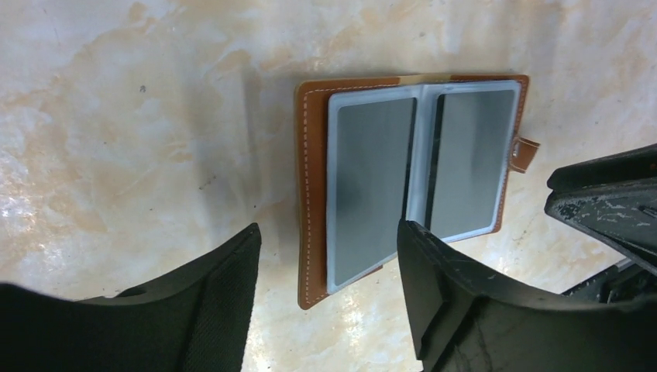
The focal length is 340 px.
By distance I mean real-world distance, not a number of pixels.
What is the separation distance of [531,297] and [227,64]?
129mm

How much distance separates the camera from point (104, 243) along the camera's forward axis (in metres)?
0.139

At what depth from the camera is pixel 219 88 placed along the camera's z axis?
137 millimetres

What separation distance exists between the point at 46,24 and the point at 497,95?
0.198m

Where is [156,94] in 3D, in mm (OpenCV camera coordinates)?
(-68, -35, 128)

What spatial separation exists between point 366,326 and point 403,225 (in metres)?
0.115

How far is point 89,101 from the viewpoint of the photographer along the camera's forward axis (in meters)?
0.120

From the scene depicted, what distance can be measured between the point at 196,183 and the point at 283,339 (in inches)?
4.31

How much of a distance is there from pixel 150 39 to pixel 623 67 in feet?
1.009

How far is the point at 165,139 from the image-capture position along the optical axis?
5.31 inches

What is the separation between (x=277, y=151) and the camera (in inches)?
6.16

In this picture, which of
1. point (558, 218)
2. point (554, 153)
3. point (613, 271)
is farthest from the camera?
point (613, 271)

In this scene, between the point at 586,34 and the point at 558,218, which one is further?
the point at 586,34

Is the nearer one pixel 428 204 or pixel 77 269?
pixel 77 269

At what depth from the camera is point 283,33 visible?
0.140 metres

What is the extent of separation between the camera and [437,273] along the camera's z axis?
9.3cm

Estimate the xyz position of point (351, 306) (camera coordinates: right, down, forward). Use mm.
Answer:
(11, 76, 212)

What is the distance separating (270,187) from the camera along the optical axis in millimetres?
161

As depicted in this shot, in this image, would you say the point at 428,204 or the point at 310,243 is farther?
the point at 428,204

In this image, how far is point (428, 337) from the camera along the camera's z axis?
3.95 inches

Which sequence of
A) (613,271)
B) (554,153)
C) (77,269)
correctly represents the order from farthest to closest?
(613,271), (554,153), (77,269)

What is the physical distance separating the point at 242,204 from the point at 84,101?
7.2cm

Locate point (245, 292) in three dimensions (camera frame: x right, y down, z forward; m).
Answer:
(-0.031, 0.038, 0.118)
